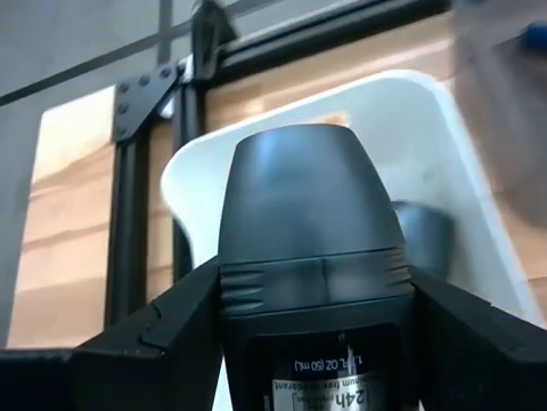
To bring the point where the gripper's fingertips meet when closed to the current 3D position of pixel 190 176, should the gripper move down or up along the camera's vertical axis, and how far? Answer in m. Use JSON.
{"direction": "up", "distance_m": 0.035}

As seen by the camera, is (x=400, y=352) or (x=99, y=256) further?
(x=99, y=256)

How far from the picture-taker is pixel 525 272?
0.616ft

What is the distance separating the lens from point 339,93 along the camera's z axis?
168 mm

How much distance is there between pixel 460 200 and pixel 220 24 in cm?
23.2

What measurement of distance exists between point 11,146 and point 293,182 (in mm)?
1976

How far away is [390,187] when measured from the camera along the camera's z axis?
0.22m

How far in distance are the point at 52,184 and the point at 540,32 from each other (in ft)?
1.24

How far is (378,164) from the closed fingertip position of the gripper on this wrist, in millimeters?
135

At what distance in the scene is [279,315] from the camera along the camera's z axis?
76mm

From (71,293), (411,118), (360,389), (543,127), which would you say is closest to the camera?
(360,389)

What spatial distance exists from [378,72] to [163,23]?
1.67 m

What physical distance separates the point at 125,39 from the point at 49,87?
45.1 centimetres

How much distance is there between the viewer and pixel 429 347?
8.1 cm

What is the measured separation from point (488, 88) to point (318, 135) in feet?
0.62

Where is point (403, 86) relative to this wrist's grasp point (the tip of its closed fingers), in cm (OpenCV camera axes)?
(4.7, -7.3, 5.4)

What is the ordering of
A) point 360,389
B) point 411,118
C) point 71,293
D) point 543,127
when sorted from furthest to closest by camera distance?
point 71,293 → point 543,127 → point 411,118 → point 360,389

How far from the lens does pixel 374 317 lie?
0.07 metres

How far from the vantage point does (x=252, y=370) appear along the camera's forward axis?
0.08 meters

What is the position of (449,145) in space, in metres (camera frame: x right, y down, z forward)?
(0.077, -0.026, 0.160)

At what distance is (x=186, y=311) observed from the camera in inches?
2.85

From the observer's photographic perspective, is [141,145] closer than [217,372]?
No

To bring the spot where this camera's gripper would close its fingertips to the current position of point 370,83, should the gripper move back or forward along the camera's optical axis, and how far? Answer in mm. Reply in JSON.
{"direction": "forward", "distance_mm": 56}

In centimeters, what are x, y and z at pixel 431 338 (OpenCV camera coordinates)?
(3.4, 2.9, 7.9)

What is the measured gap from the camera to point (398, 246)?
83 millimetres

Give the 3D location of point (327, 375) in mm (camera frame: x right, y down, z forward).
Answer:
(11, 34, 73)

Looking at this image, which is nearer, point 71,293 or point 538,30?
point 538,30
